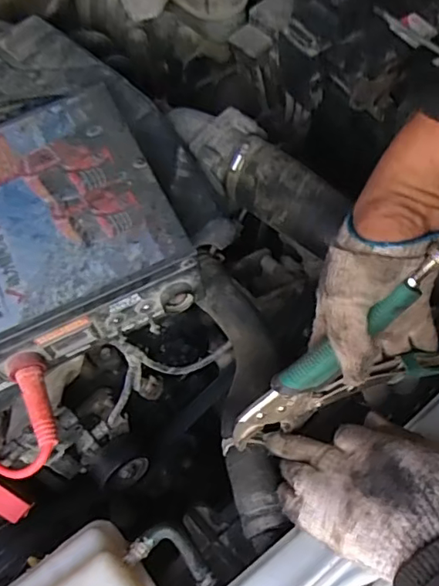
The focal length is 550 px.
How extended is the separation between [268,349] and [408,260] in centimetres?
19.6

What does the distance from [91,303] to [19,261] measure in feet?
0.246

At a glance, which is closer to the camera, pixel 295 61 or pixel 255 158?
pixel 255 158

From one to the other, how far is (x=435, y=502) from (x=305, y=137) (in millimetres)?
528

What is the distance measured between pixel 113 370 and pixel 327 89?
428 millimetres

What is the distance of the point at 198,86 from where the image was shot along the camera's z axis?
98.6cm

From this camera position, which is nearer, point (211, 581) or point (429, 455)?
point (429, 455)

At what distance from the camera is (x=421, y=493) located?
0.354m

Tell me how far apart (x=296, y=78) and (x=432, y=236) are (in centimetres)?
42.1

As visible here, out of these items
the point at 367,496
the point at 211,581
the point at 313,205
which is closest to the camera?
the point at 367,496

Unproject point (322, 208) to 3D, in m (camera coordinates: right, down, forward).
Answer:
(0.110, -0.084, 0.608)

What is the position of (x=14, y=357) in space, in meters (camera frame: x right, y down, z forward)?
(-0.172, 0.057, 0.471)

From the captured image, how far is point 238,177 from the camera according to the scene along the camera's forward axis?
645mm

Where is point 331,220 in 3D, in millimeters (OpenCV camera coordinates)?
(120, -71, 605)

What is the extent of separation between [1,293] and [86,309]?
7.2cm

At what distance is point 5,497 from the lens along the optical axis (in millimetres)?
552

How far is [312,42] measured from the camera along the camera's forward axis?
2.227 feet

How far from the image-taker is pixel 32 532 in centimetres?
57.4

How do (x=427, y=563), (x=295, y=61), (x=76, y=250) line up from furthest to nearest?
(x=295, y=61) → (x=76, y=250) → (x=427, y=563)

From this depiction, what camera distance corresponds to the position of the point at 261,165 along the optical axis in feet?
2.062

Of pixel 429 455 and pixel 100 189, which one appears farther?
pixel 100 189

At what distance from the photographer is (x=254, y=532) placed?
42.8 cm

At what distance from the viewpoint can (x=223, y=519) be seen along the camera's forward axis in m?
0.491
